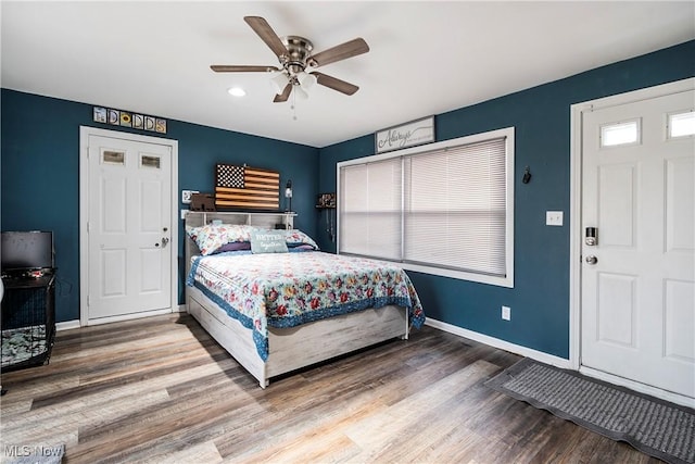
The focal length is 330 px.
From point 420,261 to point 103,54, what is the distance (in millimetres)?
3478

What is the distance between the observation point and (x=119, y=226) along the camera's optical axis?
372cm

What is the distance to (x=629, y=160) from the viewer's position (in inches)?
94.3

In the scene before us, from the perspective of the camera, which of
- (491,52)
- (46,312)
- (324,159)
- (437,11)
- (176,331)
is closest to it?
(437,11)

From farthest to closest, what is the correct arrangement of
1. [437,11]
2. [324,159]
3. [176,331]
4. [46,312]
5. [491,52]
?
1. [324,159]
2. [176,331]
3. [46,312]
4. [491,52]
5. [437,11]

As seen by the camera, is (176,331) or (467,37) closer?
(467,37)

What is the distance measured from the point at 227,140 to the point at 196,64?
76.9 inches

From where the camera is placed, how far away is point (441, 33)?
6.86 feet

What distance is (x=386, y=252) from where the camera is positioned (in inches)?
171

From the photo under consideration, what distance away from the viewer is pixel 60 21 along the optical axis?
6.57 feet

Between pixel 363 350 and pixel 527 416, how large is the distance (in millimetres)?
1382

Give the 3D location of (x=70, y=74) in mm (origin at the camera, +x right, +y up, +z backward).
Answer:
(-2337, 1326, -2754)

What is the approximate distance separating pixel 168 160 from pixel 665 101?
4.71m

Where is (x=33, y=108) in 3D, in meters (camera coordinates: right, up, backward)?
(-3.12, 1.23, -3.24)

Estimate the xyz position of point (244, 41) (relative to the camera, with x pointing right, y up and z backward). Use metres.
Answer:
(-0.70, 1.29, -2.22)

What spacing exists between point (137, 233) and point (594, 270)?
4.60 m

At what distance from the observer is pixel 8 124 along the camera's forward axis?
3121 mm

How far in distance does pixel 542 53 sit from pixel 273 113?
103 inches

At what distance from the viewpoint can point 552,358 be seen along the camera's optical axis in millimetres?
2777

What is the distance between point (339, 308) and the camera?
8.80 ft

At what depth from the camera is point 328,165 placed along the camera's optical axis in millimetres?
5277

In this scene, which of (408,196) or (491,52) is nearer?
(491,52)

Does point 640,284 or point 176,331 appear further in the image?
point 176,331
